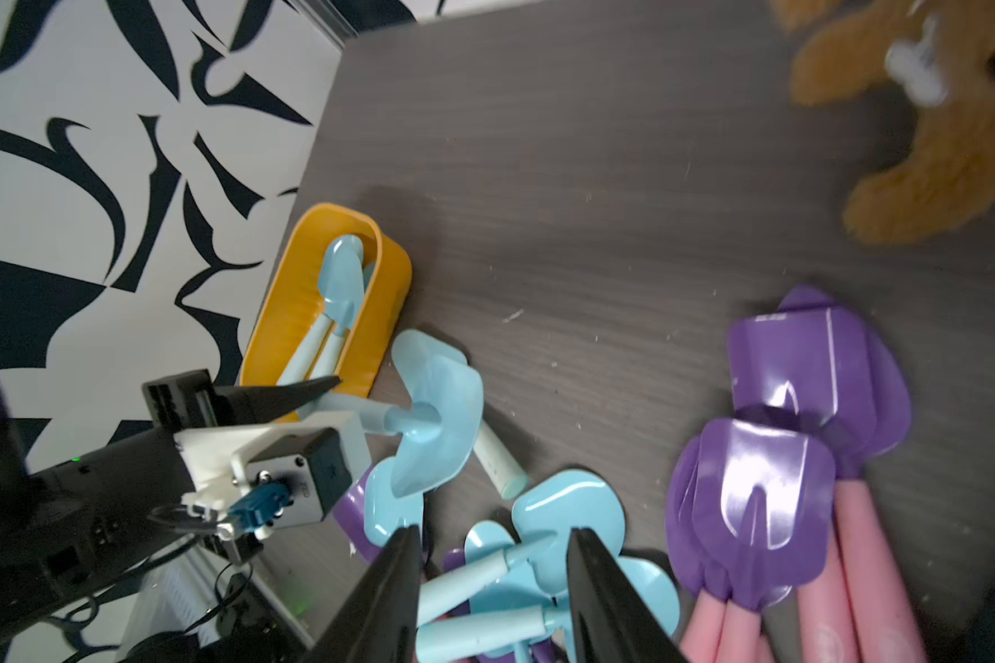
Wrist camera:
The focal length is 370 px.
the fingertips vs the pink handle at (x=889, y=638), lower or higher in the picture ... Higher.
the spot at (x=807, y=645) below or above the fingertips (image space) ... Below.
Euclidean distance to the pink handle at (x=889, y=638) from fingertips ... 25 centimetres.
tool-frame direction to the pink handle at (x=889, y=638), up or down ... Down.
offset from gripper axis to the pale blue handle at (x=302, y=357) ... 25 centimetres to the left; 15 centimetres down.
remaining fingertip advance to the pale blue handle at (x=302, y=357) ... 34 centimetres.
